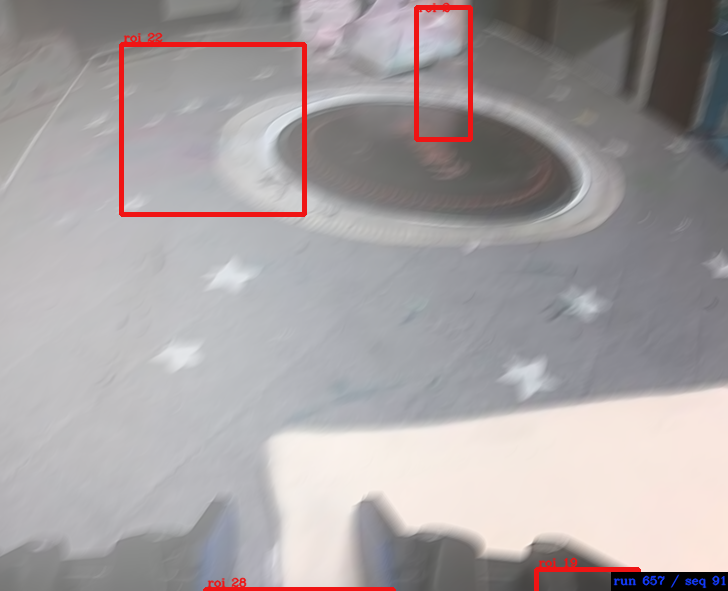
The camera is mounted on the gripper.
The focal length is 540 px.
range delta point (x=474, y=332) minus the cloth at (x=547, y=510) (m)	0.08
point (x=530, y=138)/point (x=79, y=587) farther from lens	point (x=530, y=138)
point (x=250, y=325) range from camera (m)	0.24
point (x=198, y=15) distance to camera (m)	3.99
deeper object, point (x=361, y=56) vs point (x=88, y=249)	point (x=361, y=56)
